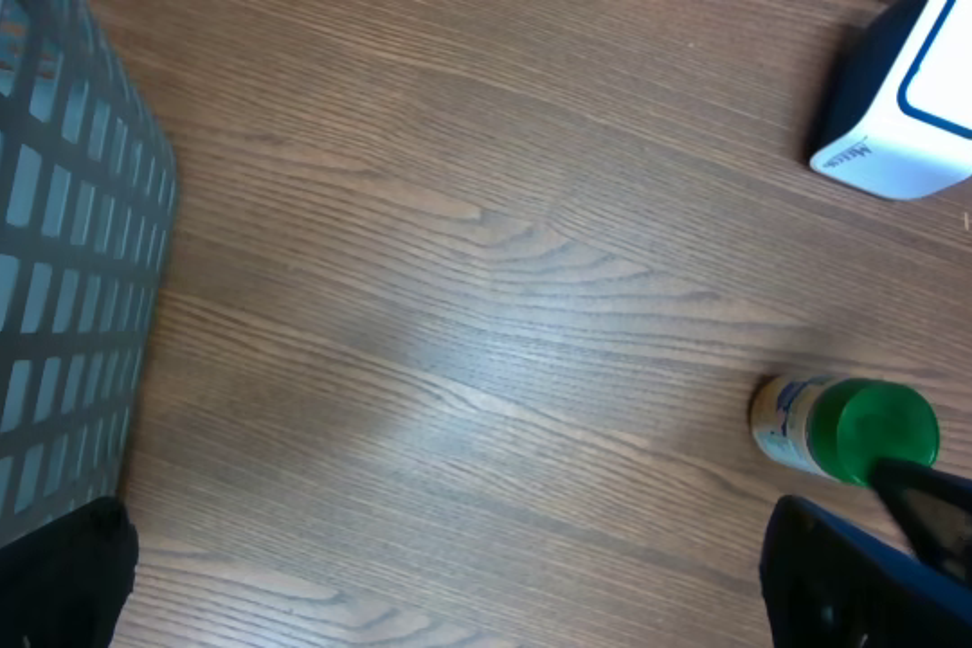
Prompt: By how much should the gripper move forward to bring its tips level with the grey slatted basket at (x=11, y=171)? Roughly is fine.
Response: around 10 centimeters

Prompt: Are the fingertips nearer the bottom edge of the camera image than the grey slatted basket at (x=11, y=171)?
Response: yes

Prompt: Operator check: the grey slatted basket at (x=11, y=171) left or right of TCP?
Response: left

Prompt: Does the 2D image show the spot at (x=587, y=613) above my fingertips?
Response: no

